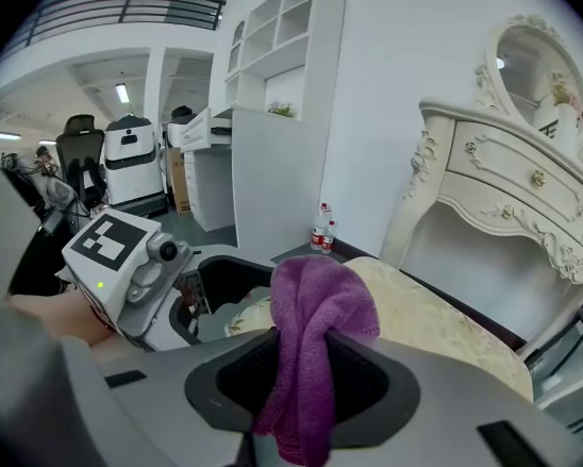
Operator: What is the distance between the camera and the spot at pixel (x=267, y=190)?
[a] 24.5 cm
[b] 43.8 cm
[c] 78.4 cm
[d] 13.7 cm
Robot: [c] 78.4 cm
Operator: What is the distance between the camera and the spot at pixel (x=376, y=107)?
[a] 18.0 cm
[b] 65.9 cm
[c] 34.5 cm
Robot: [b] 65.9 cm
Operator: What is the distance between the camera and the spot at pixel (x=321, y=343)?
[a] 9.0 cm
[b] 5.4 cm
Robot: [a] 9.0 cm
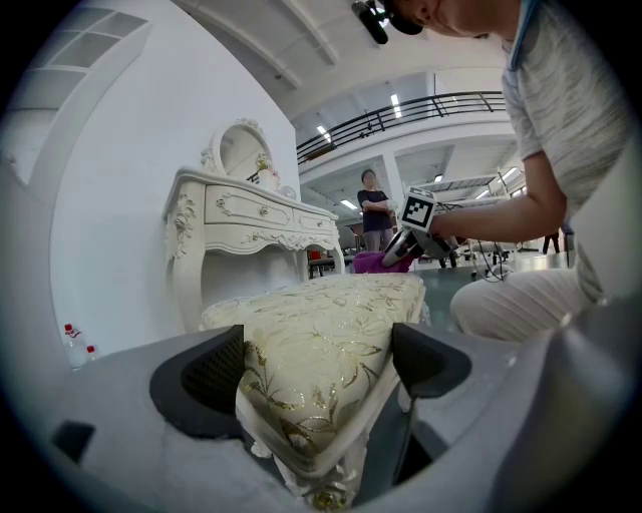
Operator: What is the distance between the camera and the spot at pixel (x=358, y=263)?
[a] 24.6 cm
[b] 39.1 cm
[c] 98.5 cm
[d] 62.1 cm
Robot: [b] 39.1 cm
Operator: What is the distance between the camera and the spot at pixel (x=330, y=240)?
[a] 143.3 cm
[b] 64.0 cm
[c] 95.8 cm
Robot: [c] 95.8 cm
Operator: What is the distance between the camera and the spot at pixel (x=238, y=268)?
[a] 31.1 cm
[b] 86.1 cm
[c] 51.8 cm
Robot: [b] 86.1 cm
